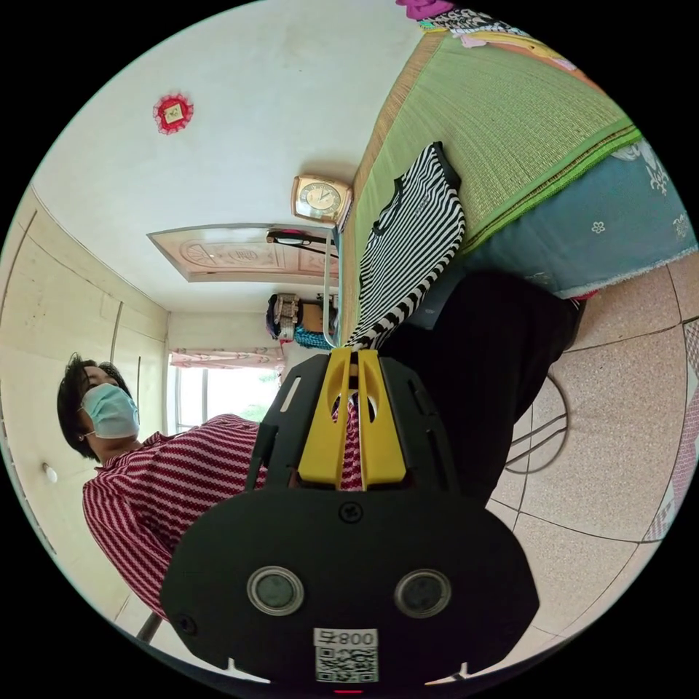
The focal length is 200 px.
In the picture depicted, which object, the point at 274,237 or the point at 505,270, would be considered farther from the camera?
the point at 274,237

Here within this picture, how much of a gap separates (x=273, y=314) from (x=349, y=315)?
1.914m

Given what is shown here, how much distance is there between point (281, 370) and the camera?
3.531 meters

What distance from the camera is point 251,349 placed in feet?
11.151

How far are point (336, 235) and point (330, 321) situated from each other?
1.551 metres

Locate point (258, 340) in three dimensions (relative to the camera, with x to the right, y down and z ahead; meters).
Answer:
(-1.691, -0.268, 3.459)

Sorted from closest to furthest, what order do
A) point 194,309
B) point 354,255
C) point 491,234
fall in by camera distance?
point 491,234
point 354,255
point 194,309

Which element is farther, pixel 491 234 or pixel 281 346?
pixel 281 346

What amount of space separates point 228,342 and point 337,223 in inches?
116.16

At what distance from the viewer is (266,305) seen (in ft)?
10.659

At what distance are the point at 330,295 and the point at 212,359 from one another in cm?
240.2

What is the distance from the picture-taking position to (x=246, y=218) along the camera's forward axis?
137.3 cm

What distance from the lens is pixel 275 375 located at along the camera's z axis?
3612 millimetres

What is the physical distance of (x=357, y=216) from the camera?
106.7 cm

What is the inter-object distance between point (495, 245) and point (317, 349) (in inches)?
134.16

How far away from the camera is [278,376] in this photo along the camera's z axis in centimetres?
356.9

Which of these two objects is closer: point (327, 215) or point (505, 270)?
point (505, 270)

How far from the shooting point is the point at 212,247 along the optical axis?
168.0 cm

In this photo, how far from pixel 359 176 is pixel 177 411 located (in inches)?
188.62

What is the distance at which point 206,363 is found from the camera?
10.301 ft

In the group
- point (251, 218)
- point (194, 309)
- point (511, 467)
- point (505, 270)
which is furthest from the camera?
point (194, 309)

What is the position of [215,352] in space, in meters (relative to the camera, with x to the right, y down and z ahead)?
(-2.435, -0.044, 3.167)

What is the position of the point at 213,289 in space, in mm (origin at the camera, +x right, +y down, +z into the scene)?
(-2055, -974, 2525)
